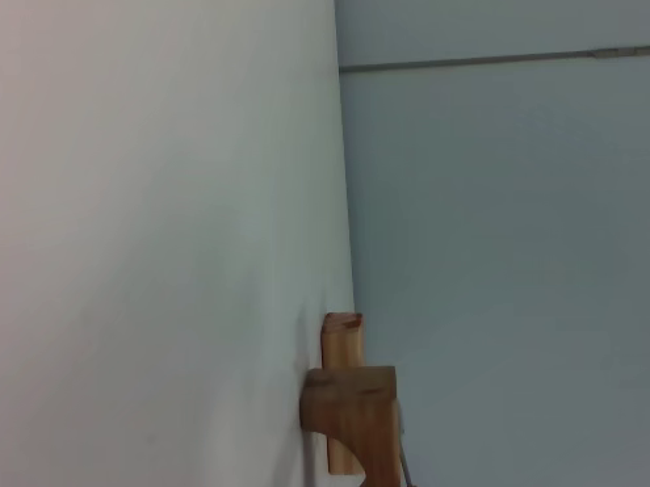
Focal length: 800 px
is the blocks seen at (352, 418) closer than 0.4 m to the camera
(yes/no) Answer: Yes.
the depth at pixel (275, 198)? (Unit: m) Answer: 0.224 m.
Of the two, pixel (306, 230) and pixel (493, 267), which one is farther back? Answer: Pixel (493, 267).
Give me the depth of pixel (630, 397). (Unit: m) Answer: 0.562 m.
For pixel (142, 255) and pixel (595, 345), which is farther from the camera? Answer: Pixel (595, 345).
what depth is pixel (482, 93) at
(Unit: m) Answer: 0.513 m.
If you measured straight from the blocks seen at (352, 418) to pixel (482, 93) with a ruler, what would you get? (Unit: m) Answer: 0.325 m.
